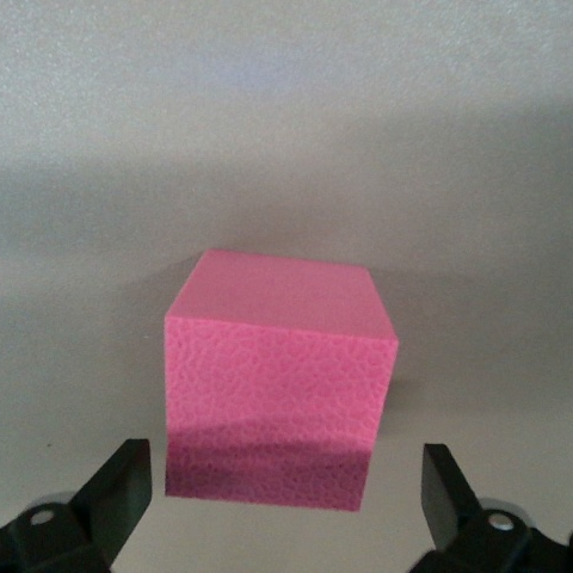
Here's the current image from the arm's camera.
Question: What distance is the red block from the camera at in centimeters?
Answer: 12.4 centimetres

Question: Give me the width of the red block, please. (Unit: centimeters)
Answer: 6.0 centimetres

